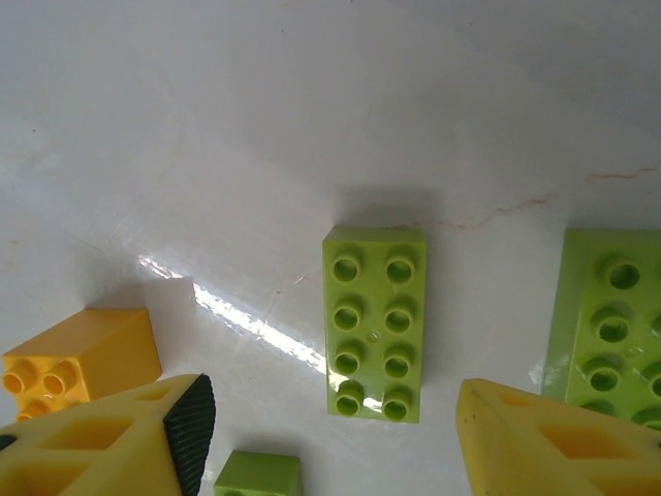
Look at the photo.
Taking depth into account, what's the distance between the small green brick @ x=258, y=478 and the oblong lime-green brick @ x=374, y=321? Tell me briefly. Roughly 8.9 centimetres.
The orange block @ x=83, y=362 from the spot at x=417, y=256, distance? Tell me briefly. approx 11.6 centimetres
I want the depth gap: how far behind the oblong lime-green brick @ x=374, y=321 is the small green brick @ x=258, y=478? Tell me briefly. The small green brick @ x=258, y=478 sits 3.2 centimetres further back.
